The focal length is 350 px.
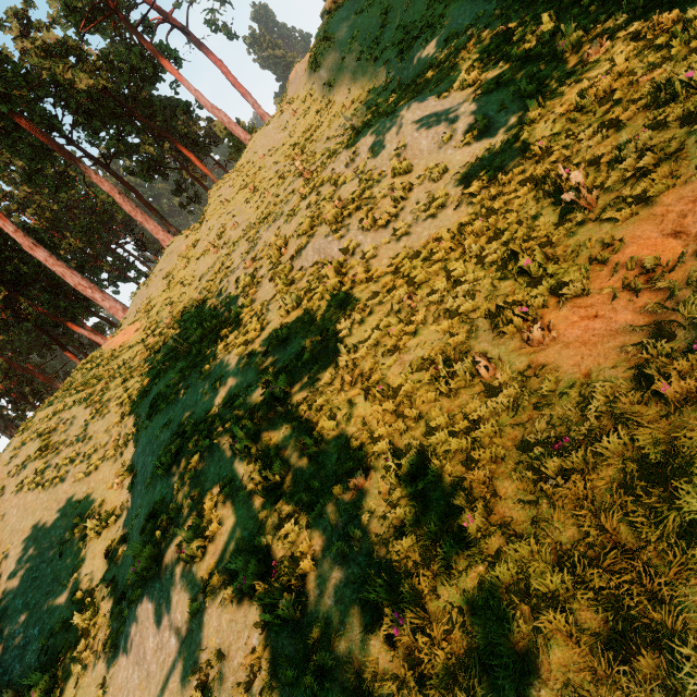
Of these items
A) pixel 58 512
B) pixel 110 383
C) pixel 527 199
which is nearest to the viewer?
pixel 527 199

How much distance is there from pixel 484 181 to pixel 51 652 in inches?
584

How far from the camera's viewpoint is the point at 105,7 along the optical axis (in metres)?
30.1

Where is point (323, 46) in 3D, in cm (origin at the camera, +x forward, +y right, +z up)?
(2091, -147, 1813)

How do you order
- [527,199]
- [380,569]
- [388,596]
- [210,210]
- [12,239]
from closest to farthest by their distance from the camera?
[388,596]
[380,569]
[527,199]
[210,210]
[12,239]

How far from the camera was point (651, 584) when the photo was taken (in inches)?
104

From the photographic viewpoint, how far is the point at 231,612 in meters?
5.04

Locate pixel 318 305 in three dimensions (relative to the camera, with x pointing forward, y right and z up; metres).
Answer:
(8.69, -0.75, 1.07)

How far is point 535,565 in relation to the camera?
10.4ft

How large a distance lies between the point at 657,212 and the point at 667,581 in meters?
4.62

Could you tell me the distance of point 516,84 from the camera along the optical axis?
905 centimetres

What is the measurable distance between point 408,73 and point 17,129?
98.2 ft

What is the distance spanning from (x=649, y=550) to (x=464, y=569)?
1613 mm

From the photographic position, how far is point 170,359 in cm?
1308

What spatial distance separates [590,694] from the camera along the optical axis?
2.52 meters

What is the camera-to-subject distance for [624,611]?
2.58 meters

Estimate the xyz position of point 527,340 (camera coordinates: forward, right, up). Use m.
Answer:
(4.86, 2.50, 0.11)

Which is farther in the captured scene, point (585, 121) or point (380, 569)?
point (585, 121)

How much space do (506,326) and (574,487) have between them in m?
2.47

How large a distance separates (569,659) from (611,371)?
2719mm

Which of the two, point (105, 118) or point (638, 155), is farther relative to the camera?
point (105, 118)

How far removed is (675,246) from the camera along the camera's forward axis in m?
4.27
